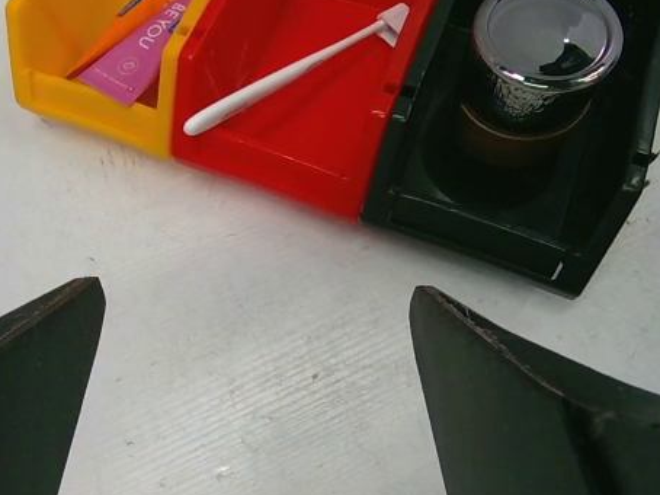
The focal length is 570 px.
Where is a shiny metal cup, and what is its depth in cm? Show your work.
Location: (548, 35)
Edges: (472, 43), (611, 69)
Apparent span = √((611 - 472)² + (69 - 43)²) = 141 px
Physical span ≈ 6.0 cm
Depth = focal length × physical span / apparent span = 570 × 6.0 / 141 = 24.3 cm
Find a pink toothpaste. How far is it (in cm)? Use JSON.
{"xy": [125, 70], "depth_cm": 35.8}
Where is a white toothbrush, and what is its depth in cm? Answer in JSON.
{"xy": [390, 21], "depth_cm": 38.0}
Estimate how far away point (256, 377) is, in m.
0.324
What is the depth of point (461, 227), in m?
0.299
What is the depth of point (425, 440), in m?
0.302
